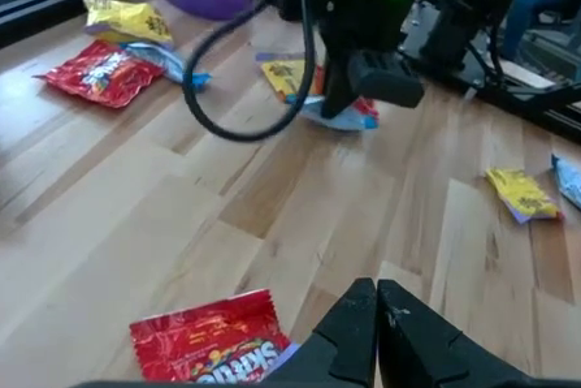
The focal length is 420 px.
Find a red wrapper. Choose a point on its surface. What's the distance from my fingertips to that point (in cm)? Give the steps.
Where the fingertips would meet: at (379, 301), depth ≈ 11.0 cm
Red wrapper: at (209, 348), depth ≈ 23.7 cm
Ahead = object depth - fingertip depth = 23.7 - 11.0 = 12.7 cm
Right of the fingertips ≈ -8.4 cm
Down from the fingertips ≈ 4.9 cm
Straight-line distance = sqrt(ahead^2 + right^2 + down^2) = sqrt(12.7^2 + (-8.4)^2 + 4.9^2) = 16.0 cm
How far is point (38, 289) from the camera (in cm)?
23.7
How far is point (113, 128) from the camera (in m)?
0.33
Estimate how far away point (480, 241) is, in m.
0.38
